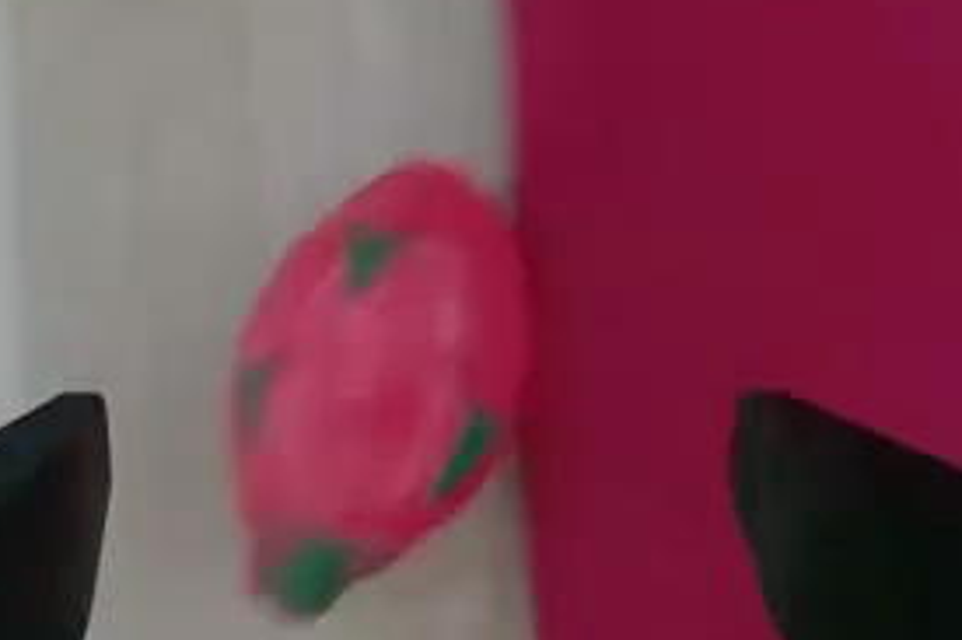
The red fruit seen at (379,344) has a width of 6 cm.
